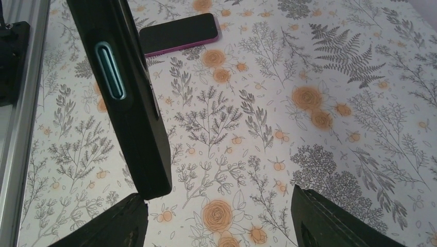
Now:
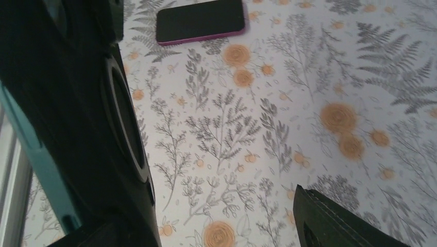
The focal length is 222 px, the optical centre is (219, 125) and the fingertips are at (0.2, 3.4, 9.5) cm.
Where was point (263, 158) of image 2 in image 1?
[248, 139]
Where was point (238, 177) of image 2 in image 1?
[228, 158]
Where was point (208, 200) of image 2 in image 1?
[203, 182]
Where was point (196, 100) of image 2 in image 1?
[182, 98]
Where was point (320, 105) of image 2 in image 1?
[291, 90]
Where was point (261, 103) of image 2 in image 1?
[239, 93]
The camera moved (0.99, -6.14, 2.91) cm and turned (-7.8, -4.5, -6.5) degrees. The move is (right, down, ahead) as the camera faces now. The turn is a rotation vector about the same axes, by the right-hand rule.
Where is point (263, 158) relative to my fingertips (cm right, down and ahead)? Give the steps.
Same point in image 1: (248, 139)
Lens distortion: small
Without the rotation = (248, 139) rotated by (7.8, 4.5, 6.5) degrees = (266, 113)
Shift in y = 113 − 158 = -45 px
Pixels from centre = 113 − 125 = -12 px
Depth = (focal length × move down − pixels from centre × move ahead) ÷ shift = (222 × (-6.14) − (-12) × 2.91) ÷ (-45) = (-1363.08 − (-34.92)) ÷ (-45) = -1328.16 ÷ (-45) = 29.5 cm
Right of the camera = (x − centre x) × depth ÷ focal length = (263 − 219) × 29.5 ÷ 222 = 5.8 cm
Down from the camera = (y − centre y) × depth ÷ focal length = (158 − 125) × 29.5 ÷ 222 = 4.4 cm
Offset = (right, down, depth) − fingertips = (5.8, 4.4, 29.5) − (0.2, 3.4, 9.5) = (5.6, 1.0, 20.0) cm
Between the fingers? no
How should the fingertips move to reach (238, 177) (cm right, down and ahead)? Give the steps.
Same point in image 1: (228, 158)
Lens distortion: small
Without the rotation = (228, 158) rotated by (7.8, 4.5, 6.5) degrees = (243, 129)
Shift in y = 129 − 177 = -48 px
Pixels from centre = 129 − 125 = 4 px
Depth = (focal length × move down − pixels from centre × move ahead) ÷ shift = (222 × (-6.14) − 4 × 2.91) ÷ (-48) = (-1363.08 − 11.64) ÷ (-48) = -1374.72 ÷ (-48) = 28.6 cm
Right of the camera = (x − centre x) × depth ÷ focal length = (238 − 219) × 28.6 ÷ 222 = 2.4 cm
Down from the camera = (y − centre y) × depth ÷ focal length = (177 − 125) × 28.6 ÷ 222 = 6.7 cm
Offset = (right, down, depth) − fingertips = (2.4, 6.7, 28.6) − (0.2, 3.4, 9.5) = (2.2, 3.3, 19.1) cm
Between the fingers? no
